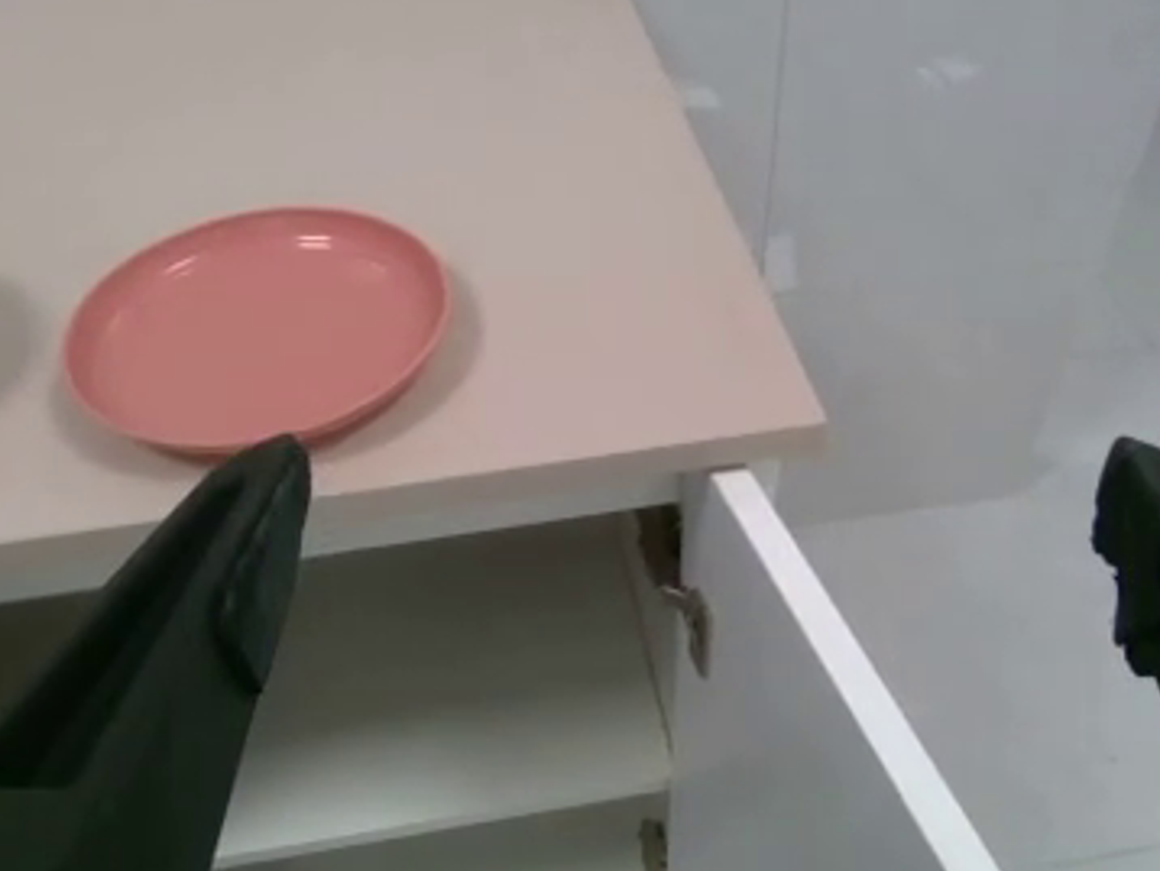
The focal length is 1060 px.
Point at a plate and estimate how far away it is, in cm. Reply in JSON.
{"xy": [254, 322], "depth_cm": 49.8}
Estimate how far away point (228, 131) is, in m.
0.626
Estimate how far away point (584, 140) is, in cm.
60.7
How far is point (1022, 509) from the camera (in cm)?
138.1
